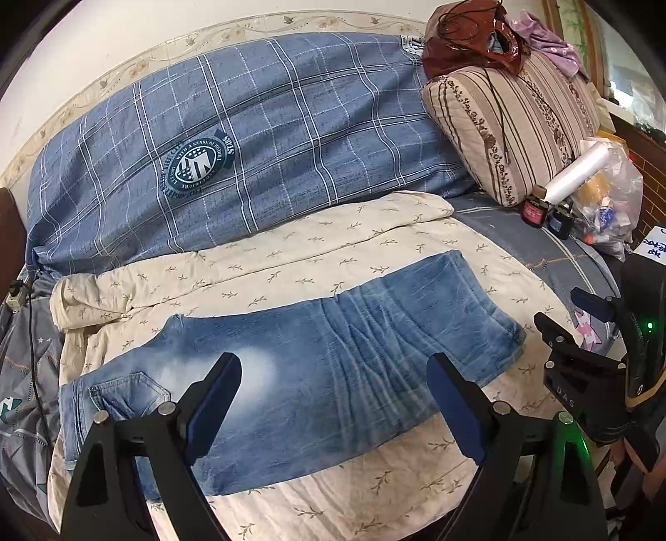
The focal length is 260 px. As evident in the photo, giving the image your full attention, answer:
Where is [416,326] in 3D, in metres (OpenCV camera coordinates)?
(0.092, 0.044, 0.266)

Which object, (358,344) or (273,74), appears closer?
(358,344)

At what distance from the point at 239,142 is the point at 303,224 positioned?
205 mm

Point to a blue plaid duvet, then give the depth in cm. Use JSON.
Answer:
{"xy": [249, 137], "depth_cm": 40.5}

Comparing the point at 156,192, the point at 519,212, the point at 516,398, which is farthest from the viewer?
the point at 519,212

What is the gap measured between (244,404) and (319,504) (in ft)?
0.41

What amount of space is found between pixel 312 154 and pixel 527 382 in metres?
0.50

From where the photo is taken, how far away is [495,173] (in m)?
0.40

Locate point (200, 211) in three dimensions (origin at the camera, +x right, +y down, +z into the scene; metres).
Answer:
(-0.246, -0.140, 0.420)

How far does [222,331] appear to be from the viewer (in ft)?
0.94

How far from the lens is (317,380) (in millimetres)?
240

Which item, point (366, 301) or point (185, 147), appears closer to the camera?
point (366, 301)

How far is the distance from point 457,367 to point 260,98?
21.46 inches

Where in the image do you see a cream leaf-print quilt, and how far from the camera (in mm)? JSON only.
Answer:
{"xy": [291, 258], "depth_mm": 396}

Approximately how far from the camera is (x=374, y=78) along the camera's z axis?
41.8 centimetres

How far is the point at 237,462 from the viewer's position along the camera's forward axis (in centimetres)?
18.0

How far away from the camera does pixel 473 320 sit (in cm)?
26.3

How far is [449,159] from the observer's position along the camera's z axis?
1.691ft

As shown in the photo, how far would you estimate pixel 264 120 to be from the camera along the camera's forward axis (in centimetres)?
40.7
